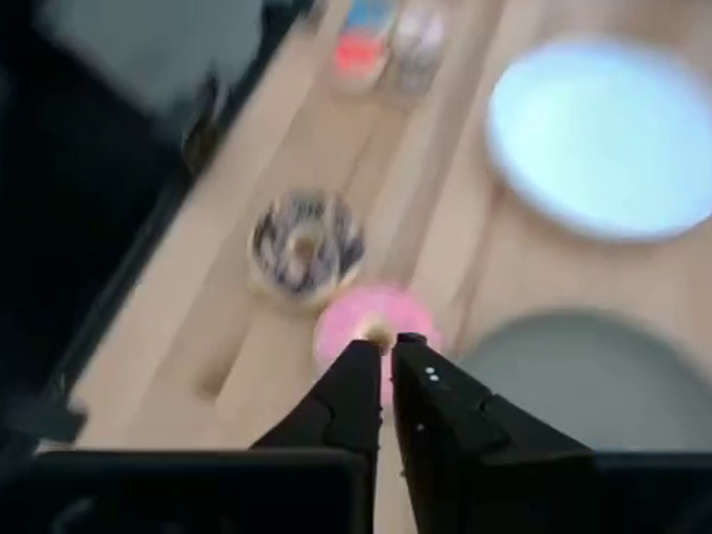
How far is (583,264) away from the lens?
0.366m

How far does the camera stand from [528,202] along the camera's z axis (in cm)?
38.7

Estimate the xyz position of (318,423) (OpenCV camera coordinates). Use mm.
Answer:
(-5, 21, 64)

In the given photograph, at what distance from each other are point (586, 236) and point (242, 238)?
0.264m

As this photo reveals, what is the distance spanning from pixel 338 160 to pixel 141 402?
0.764 feet

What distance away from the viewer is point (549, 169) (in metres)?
0.395

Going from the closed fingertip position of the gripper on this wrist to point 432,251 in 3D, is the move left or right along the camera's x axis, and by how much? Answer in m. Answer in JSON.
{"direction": "right", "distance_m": 0.050}

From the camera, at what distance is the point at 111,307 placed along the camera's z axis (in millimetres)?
333

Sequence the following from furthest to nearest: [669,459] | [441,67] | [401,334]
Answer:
[441,67], [401,334], [669,459]

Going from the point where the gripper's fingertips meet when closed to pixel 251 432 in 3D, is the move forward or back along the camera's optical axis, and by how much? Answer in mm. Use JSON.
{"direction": "forward", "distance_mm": 193}

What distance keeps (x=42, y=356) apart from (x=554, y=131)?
1.404ft

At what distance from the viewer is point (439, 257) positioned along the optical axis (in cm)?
36.4

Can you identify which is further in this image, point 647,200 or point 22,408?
point 647,200

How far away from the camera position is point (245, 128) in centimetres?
40.5

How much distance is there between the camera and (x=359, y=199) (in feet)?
1.250

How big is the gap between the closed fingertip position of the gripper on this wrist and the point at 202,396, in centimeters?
23.7

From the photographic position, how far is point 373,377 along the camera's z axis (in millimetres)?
80

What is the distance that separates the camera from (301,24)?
0.460 m

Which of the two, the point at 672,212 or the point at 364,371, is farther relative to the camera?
the point at 672,212

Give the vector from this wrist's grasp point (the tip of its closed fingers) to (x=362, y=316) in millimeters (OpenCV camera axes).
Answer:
(-3, 13, 201)

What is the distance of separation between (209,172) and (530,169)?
0.258 m

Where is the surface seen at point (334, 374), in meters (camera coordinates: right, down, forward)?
(-0.004, 0.018, 0.081)

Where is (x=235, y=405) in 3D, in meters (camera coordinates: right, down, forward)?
(-0.078, 0.090, 0.309)

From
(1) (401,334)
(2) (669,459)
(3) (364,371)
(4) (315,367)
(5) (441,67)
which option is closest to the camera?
(2) (669,459)

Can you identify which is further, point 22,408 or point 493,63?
point 493,63

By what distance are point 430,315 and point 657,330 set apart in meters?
0.162

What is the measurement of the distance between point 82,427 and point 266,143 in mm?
249
